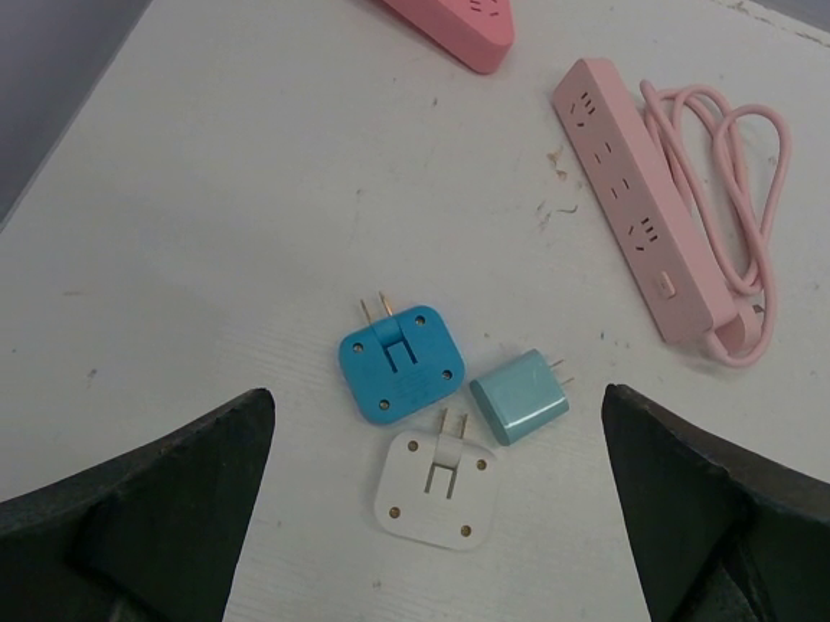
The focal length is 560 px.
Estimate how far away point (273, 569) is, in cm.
29.1
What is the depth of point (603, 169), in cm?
38.2
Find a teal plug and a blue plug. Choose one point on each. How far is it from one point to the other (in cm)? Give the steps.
Teal plug: pixel (520, 396), depth ≈ 31.7 cm
Blue plug: pixel (401, 362), depth ≈ 32.0 cm
Gap across the image ≈ 7.0 cm
Depth gap = 32.0 - 31.7 = 0.3 cm
Total distance = √(gap across the image² + depth gap²) = √(7.0² + 0.3²) = 7.0 cm
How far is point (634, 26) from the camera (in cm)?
45.3
